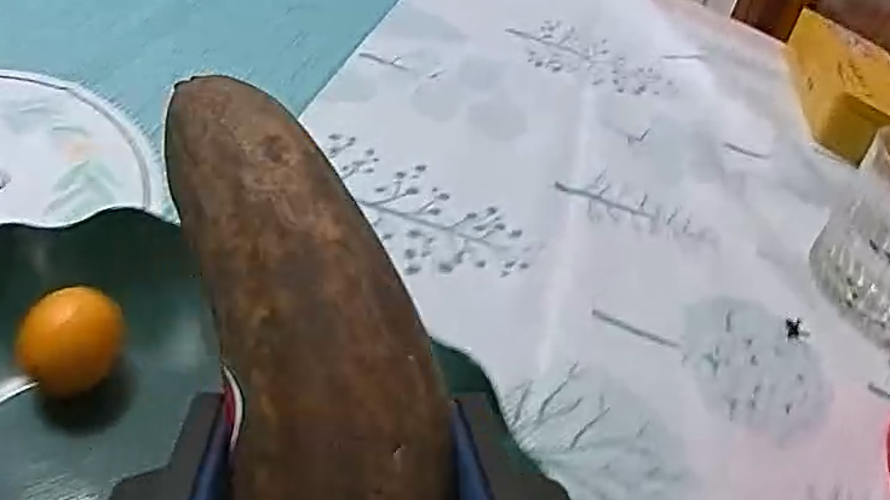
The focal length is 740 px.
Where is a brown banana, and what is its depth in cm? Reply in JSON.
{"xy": [337, 478], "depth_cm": 9.2}
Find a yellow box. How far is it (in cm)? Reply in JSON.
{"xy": [851, 85], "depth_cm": 45.3}
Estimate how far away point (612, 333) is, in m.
0.294
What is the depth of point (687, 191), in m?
0.382
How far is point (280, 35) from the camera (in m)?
0.430
